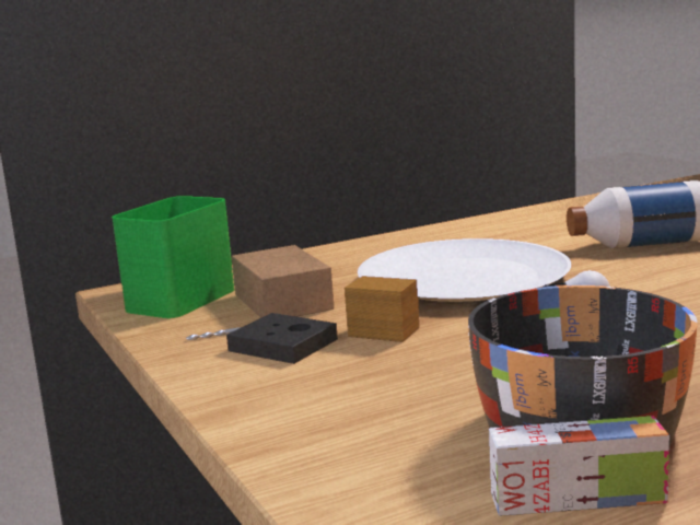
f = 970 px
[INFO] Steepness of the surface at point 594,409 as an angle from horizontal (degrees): 82
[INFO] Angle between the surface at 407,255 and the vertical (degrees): 66
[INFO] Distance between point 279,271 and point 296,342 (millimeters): 119
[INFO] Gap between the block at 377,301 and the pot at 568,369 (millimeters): 131
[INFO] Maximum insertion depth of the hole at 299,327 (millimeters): 5
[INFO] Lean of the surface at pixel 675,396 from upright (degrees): 9
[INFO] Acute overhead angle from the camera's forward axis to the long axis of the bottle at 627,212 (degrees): 86
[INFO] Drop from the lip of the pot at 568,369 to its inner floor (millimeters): 68
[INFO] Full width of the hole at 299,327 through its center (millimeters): 19
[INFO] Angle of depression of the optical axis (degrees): 15
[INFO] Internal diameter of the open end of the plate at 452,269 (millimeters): 193
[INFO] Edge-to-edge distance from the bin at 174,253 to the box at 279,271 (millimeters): 10
